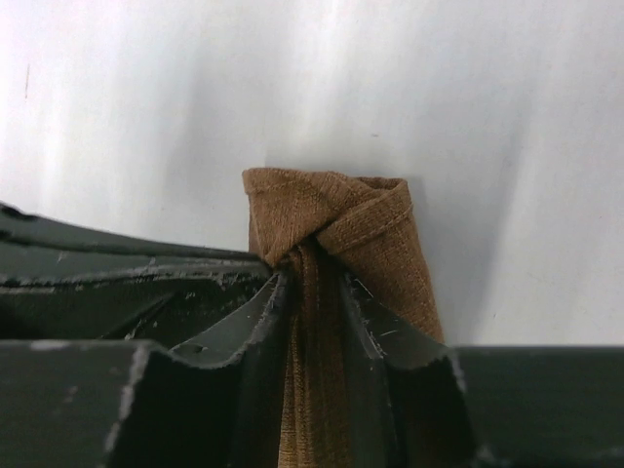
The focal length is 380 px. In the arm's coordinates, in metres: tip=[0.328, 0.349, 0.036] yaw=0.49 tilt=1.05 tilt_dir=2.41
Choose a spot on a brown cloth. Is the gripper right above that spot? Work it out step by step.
Brown cloth: pixel (306, 214)
Spot straight below the gripper: (313, 279)
Gap right in the image ≈ 0.002 m
Gap up in the image ≈ 0.025 m
Image right, in the arm's axes = (cos(yaw), sin(yaw)) = (cos(0.49), sin(0.49)) = (0.882, 0.471)
Image up, in the arm's axes = (-sin(yaw), cos(yaw)) = (-0.471, 0.882)
Move = gap right × image right + gap up × image up = 0.002 × (0.882, 0.471) + 0.025 × (-0.471, 0.882) = (-0.010, 0.023) m
New position = tip + move = (0.328, 0.349) + (-0.010, 0.023) = (0.318, 0.372) m
Length of the move = √((-0.010)² + 0.023²) = 0.025 m
Lined up (within 0.02 m)? 0.025 ≥ 0.02, so no
